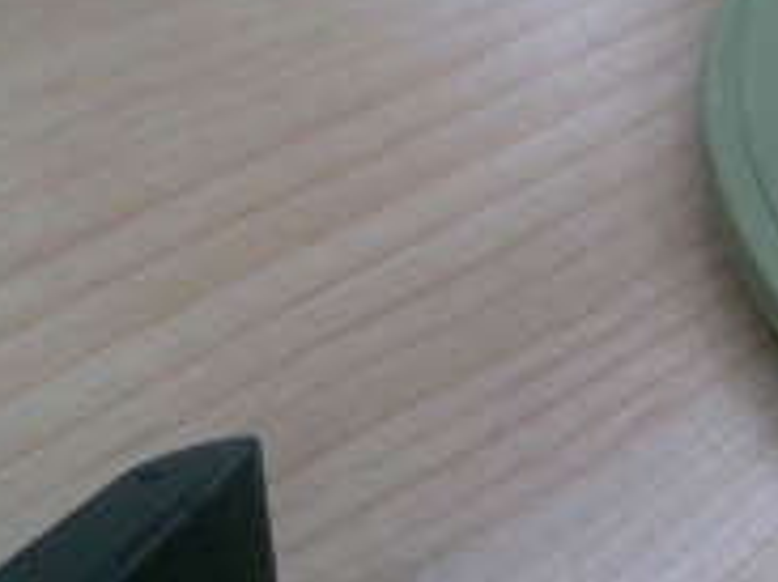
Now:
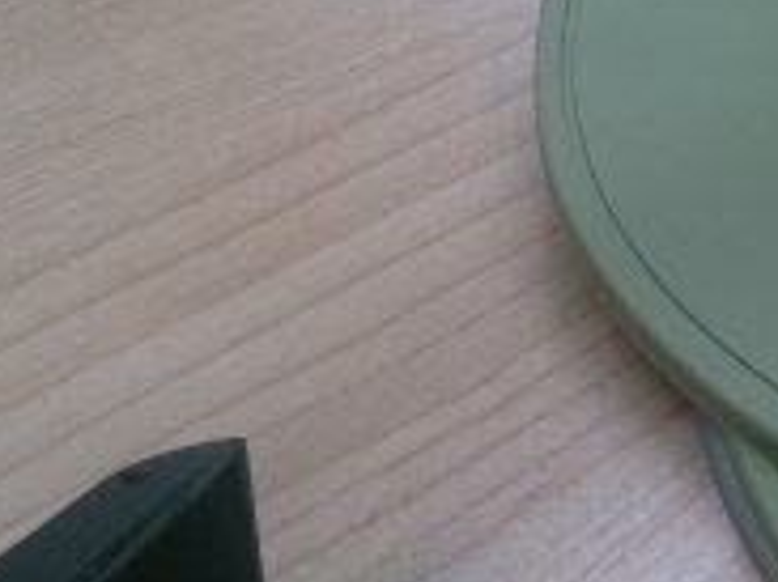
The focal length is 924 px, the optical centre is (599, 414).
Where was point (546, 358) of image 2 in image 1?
[650, 289]
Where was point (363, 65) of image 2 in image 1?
[451, 16]
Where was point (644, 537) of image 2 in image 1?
[756, 452]
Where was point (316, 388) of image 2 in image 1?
[432, 316]
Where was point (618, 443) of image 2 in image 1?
[726, 367]
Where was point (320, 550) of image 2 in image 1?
[448, 464]
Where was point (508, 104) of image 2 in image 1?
[595, 54]
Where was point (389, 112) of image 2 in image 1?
[479, 60]
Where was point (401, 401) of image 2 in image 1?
[515, 328]
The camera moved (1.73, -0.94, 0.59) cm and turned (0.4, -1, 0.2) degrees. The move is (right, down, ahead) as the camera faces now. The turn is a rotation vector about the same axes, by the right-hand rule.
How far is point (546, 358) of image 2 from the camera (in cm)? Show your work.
Same point in image 1: (650, 289)
Lens distortion: small
Corrected for the turn = (650, 289) rotated by (-0.4, 1, -0.2) degrees = (666, 295)
Shift in x = 666 - 546 = 120 px
Pixels from centre = 666 - 599 = 67 px
Depth = (focal length * move right - pixels from centre * move ahead) / shift = (924 * 1.73 - 67 * 0.59) / 120 = (1598.52 - 39.53) / 120 = 1558.99 / 120 = 13.0 cm
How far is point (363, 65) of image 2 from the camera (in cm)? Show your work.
Same point in image 1: (451, 16)
Lens distortion: small
Corrected for the turn = (451, 16) rotated by (-0.4, 1, -0.2) degrees = (467, 25)
Shift in x = 467 - 363 = 104 px
Pixels from centre = 467 - 599 = -132 px
Depth = (focal length * move right - pixels from centre * move ahead) / shift = (924 * 1.73 - (-132) * 0.59) / 104 = (1598.52 - (-77.88)) / 104 = 1676.4 / 104 = 16.1 cm
